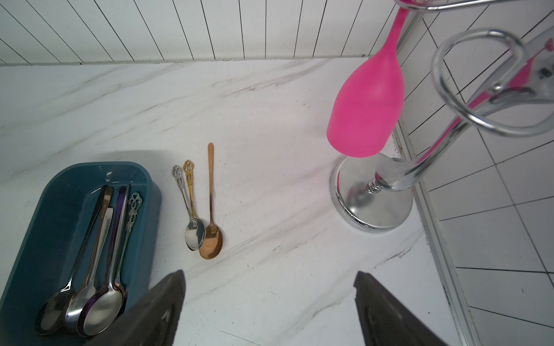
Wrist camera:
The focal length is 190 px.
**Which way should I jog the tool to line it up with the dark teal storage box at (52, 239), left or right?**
Left, no doubt.

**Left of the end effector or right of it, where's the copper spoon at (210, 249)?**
My answer: left.

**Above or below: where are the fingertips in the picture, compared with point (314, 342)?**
In the picture, the fingertips are above point (314, 342).

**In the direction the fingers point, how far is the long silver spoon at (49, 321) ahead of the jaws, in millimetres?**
It's 90mm.

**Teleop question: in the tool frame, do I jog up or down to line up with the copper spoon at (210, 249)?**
For pointing at the copper spoon at (210, 249), the required vertical shift in gripper coordinates is down.

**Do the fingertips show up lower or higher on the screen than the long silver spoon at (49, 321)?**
The fingertips are higher in the frame.

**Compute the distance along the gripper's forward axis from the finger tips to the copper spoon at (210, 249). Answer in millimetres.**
The copper spoon at (210, 249): 163mm.

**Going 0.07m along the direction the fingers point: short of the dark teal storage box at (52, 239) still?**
yes

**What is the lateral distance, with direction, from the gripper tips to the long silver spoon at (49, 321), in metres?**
Best guess: 0.309m left.

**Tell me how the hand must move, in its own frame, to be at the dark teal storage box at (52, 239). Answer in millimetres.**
Move the gripper 340mm left, 134mm down and 161mm forward.

